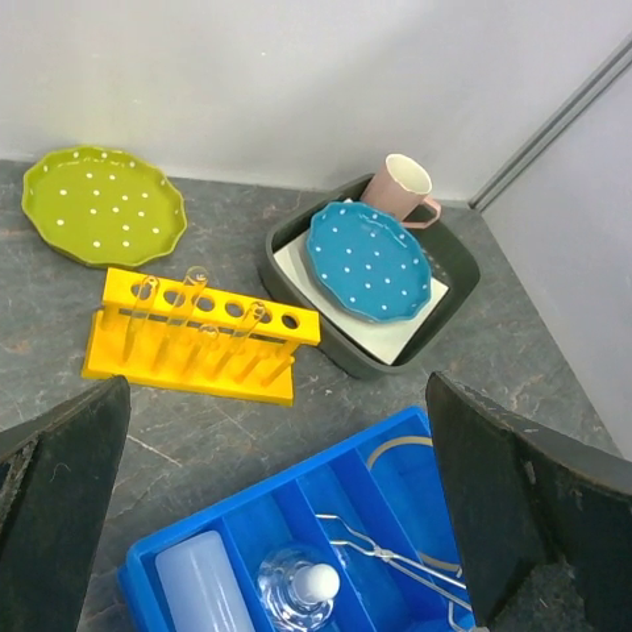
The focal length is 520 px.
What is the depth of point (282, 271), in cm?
63.4
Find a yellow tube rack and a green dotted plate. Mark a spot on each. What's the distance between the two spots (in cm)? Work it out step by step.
Yellow tube rack: pixel (183, 356), depth ≈ 57.2 cm
Green dotted plate: pixel (98, 203), depth ≈ 64.5 cm
Gap in the image plane ≈ 22.2 cm
Depth gap = 64.5 - 57.2 = 7.3 cm
Straight-line distance = sqrt(gap in the image plane^2 + depth gap^2) = sqrt(22.2^2 + 7.3^2) = 23.4 cm
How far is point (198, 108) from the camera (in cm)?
67.7
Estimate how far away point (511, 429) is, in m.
0.097
